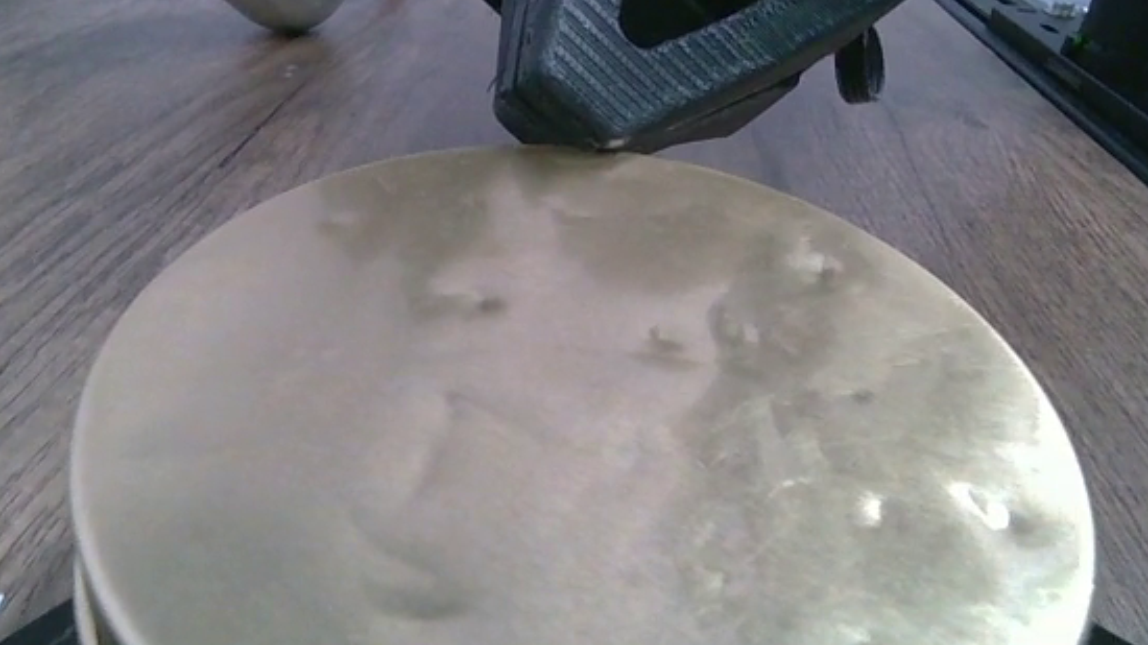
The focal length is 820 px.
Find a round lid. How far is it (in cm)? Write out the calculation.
Location: (524, 470)
Edges: (74, 470), (1080, 470)
Size in pixels = 1080 - 74 = 1006 px
Physical size ~ 8.5 cm
Depth = focal length * physical size / size in pixels = 820 * 8.5 / 1006 = 6.9 cm
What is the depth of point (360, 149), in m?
0.263
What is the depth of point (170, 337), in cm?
7.8
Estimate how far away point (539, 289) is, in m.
0.087
